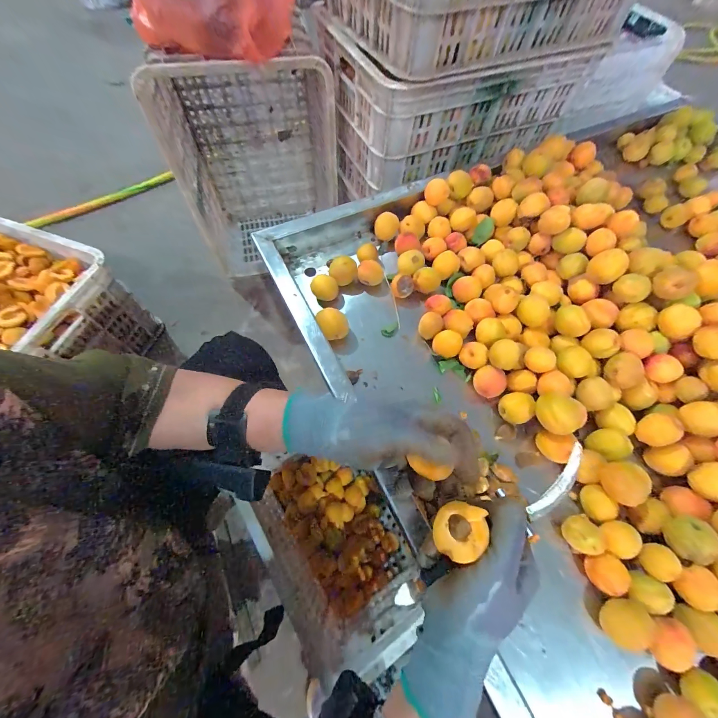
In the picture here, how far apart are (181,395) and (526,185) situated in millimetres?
589

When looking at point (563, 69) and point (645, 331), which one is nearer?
point (645, 331)

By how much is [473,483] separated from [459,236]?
16.22 inches

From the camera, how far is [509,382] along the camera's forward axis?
42.7 cm

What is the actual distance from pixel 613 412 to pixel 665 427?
0.05m

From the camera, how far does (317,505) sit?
2.235 ft

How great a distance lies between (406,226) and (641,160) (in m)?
0.62

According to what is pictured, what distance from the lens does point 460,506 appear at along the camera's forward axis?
0.848ft

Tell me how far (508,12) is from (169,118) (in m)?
0.64

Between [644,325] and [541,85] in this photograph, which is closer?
[644,325]

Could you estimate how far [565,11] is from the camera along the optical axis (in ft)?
1.81

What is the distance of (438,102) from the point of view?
22.23 inches

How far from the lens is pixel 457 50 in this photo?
52.5cm

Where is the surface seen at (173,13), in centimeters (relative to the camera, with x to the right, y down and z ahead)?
(-34.5, -64.2, 59.4)

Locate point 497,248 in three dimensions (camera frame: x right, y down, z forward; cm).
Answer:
(22.5, -18.0, 52.0)

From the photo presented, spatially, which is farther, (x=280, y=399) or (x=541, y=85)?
(x=541, y=85)

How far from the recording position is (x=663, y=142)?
0.69 m

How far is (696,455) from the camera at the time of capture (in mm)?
396

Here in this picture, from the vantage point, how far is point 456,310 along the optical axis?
466 mm

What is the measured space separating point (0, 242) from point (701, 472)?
1259mm

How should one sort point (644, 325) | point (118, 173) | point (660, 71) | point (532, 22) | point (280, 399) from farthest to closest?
point (118, 173) > point (660, 71) > point (532, 22) > point (644, 325) > point (280, 399)

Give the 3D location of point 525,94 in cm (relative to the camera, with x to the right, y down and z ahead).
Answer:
(33.6, -53.3, 64.4)

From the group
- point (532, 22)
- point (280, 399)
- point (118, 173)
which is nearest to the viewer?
point (280, 399)
